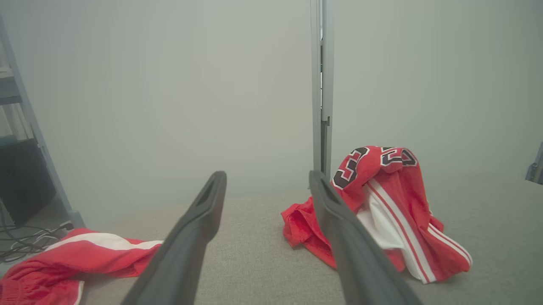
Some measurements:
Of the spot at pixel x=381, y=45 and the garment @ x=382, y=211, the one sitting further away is the spot at pixel x=381, y=45.
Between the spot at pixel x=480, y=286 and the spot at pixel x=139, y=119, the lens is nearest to the spot at pixel x=480, y=286.
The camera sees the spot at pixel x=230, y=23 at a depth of 0.640 m.
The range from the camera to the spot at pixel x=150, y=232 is 0.397 m.
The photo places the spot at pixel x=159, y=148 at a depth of 0.732 m.
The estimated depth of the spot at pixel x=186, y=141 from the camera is 0.734 m.
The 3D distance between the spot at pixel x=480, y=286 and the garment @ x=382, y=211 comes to 0.134 m.
